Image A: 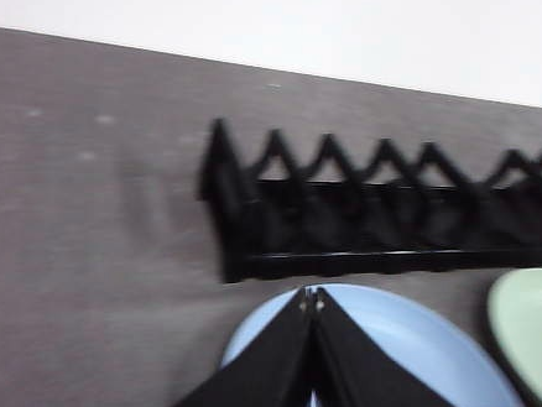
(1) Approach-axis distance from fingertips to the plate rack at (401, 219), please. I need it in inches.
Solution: 14.5
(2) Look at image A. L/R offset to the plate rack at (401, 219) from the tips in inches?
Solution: 3.3 to the right
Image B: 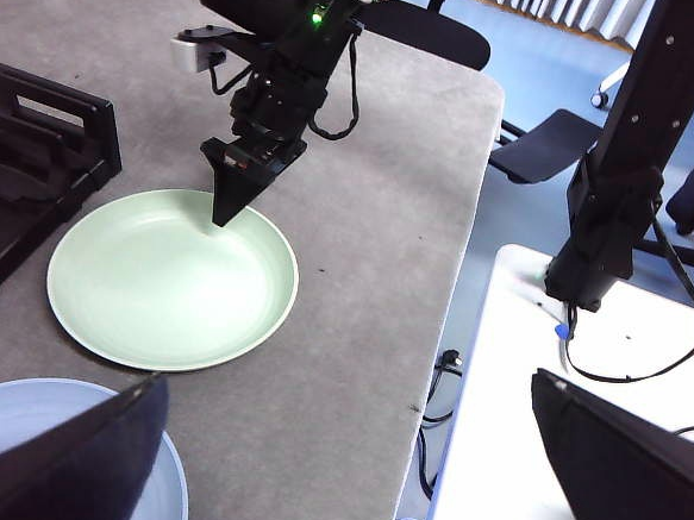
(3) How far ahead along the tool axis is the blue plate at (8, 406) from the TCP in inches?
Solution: 7.9
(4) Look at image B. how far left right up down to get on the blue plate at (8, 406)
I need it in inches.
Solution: 9.2 to the left; 5.4 down
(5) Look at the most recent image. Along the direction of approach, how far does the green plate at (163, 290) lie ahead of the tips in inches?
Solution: 12.8
